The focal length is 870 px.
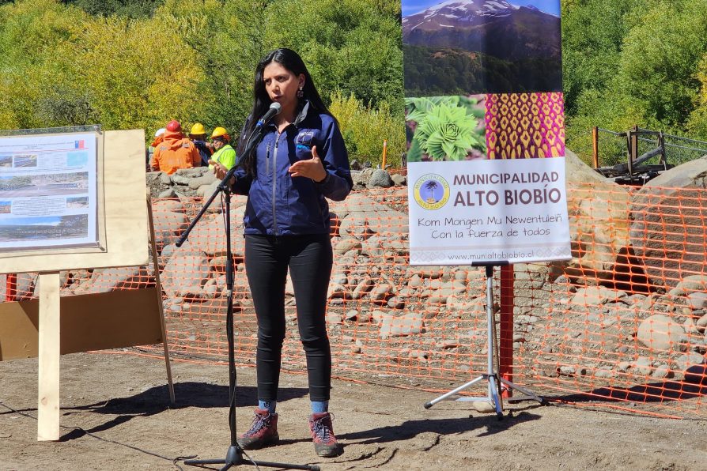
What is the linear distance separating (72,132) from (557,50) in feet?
9.74

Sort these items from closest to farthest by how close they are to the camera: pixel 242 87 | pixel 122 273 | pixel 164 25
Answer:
pixel 122 273, pixel 242 87, pixel 164 25

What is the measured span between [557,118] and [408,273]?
4714mm

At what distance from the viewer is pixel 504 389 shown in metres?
5.55

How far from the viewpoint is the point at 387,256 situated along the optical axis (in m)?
9.12

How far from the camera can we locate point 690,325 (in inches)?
291

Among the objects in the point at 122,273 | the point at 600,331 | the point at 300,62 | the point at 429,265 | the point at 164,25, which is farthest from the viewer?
the point at 164,25

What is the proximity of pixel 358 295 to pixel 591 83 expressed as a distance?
48.2 meters

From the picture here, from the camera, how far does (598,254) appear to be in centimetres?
864

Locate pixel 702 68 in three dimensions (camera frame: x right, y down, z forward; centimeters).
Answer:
(1637, -784, 4078)

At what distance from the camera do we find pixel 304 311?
14.2 feet

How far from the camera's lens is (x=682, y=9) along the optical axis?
4700 cm

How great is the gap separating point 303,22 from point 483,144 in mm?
54484

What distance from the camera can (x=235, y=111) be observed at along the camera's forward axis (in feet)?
114

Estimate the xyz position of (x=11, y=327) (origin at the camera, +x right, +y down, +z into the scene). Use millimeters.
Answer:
(-2176, 586, 5535)

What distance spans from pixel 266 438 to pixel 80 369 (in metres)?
2.95

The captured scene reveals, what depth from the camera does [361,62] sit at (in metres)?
53.0

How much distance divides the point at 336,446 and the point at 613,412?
1.85 meters

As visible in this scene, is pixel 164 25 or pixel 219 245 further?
pixel 164 25

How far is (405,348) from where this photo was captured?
298 inches

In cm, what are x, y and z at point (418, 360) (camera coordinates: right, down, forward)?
(53, 102, 708)

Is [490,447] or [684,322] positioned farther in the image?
[684,322]

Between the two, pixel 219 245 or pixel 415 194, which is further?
pixel 219 245
